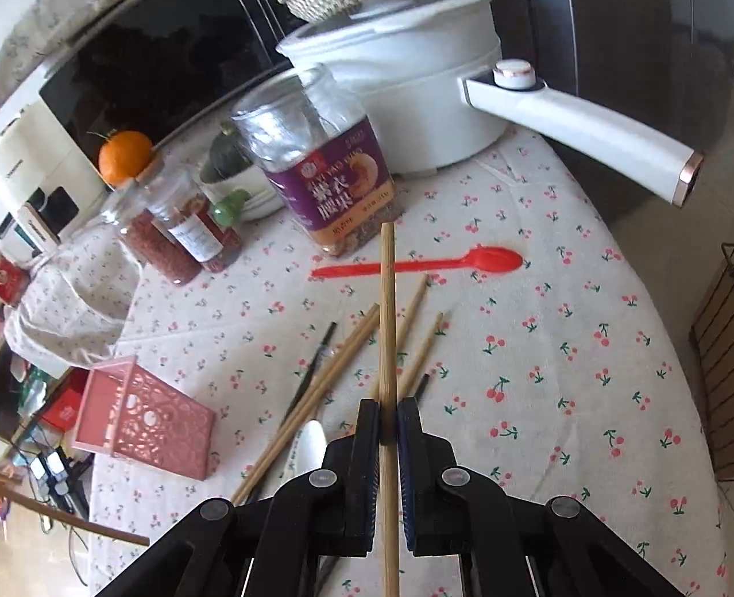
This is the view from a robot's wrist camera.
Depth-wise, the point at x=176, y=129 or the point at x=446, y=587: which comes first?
The point at x=446, y=587 is nearer.
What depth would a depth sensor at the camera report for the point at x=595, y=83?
Estimated at 32.3 cm.
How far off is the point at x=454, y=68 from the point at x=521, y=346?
Roughly 24.1 cm in a straight line.
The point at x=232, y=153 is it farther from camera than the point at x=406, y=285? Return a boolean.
True
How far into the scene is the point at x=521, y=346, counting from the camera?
The depth is 22.7 cm.
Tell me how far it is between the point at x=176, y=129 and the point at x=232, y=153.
About 20.7 cm.
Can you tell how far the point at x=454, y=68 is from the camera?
Approximately 25.7 cm.
